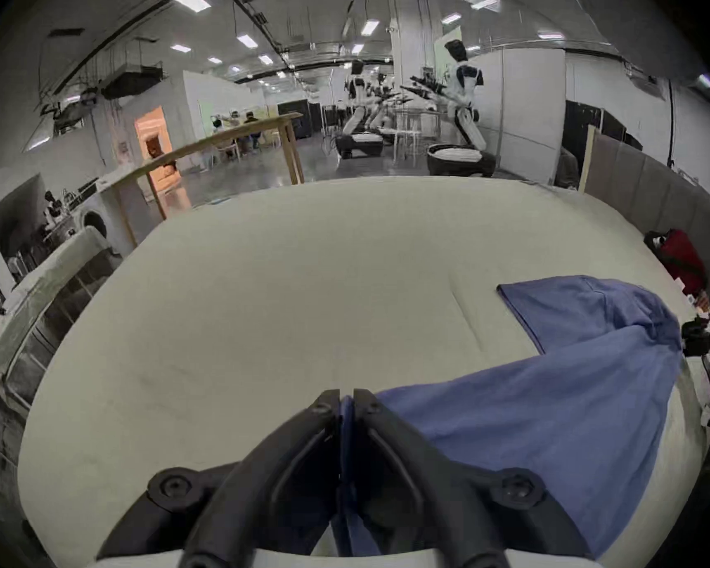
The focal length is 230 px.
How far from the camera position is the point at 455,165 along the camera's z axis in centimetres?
197.2

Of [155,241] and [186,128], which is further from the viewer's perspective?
[186,128]

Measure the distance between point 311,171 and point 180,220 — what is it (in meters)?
2.673

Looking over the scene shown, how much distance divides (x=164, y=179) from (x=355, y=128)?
18.647 ft

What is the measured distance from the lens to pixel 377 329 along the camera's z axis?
271 millimetres

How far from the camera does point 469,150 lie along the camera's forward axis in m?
1.951

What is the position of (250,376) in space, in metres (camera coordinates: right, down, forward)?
(-0.115, 0.102, 0.229)

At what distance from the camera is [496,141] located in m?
2.483

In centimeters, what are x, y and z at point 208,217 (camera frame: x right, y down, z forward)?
(-47.9, -22.3, 65.3)

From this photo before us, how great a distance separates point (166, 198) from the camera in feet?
11.651

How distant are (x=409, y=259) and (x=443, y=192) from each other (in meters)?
0.389

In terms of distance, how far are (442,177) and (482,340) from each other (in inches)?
28.57

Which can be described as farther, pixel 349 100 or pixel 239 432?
pixel 349 100

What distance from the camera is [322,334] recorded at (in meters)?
0.271

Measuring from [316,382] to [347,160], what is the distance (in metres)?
3.629

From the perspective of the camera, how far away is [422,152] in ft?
8.960

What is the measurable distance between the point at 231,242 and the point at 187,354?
1.011 ft

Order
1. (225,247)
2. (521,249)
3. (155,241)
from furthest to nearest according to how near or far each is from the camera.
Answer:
(155,241), (225,247), (521,249)

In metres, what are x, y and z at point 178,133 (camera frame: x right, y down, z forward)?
(-4.549, -4.001, 4.117)

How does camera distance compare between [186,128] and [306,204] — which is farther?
[186,128]

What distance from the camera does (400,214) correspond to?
0.520m

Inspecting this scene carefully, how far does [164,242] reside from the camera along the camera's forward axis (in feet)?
1.861

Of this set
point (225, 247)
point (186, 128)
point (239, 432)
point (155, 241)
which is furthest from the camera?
point (186, 128)
